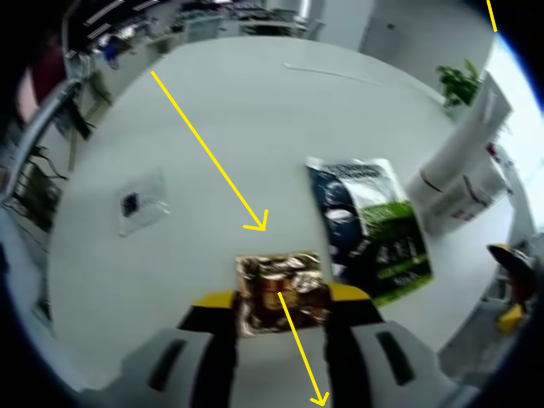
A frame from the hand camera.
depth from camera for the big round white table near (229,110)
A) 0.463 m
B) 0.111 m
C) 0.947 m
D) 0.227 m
D) 0.227 m
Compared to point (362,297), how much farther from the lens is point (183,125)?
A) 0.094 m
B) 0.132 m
B) 0.132 m
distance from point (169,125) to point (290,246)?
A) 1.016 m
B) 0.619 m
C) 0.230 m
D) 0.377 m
C) 0.230 m
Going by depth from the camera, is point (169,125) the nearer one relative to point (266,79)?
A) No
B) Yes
B) Yes
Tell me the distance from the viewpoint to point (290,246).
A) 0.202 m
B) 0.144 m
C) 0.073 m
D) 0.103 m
B) 0.144 m
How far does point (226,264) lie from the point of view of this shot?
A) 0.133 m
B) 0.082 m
A) 0.133 m
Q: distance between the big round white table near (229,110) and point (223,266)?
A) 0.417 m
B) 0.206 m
B) 0.206 m
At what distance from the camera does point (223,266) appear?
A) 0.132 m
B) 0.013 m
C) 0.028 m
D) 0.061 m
A) 0.132 m
